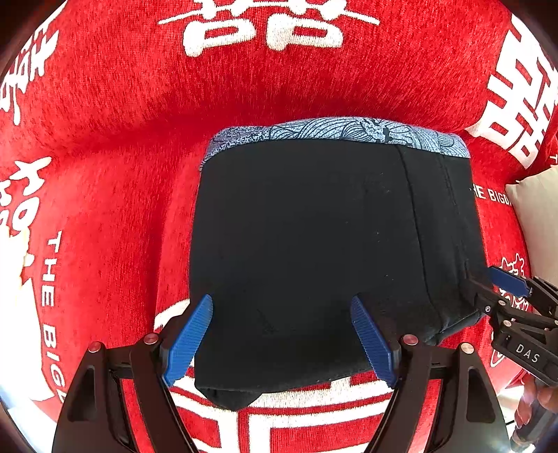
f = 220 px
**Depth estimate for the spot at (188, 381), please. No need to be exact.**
16 cm

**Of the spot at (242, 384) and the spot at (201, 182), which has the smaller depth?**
The spot at (242, 384)

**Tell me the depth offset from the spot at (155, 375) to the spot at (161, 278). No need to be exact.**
15 cm

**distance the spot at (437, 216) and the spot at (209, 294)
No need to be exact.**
17 cm

